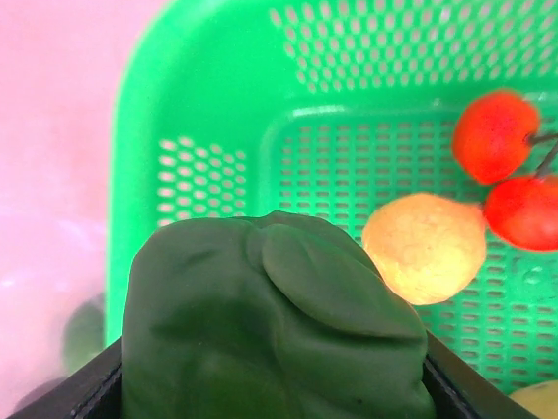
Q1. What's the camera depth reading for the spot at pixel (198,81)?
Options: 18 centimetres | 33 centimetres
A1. 18 centimetres

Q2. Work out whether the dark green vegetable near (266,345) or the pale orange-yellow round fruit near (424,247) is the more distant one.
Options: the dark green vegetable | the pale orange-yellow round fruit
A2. the pale orange-yellow round fruit

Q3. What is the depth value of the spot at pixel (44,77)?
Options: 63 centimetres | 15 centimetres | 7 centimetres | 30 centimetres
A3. 30 centimetres

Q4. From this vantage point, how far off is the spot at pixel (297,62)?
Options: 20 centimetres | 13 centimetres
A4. 20 centimetres

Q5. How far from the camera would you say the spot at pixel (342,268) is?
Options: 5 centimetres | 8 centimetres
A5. 8 centimetres

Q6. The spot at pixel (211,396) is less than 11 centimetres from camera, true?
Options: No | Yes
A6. Yes

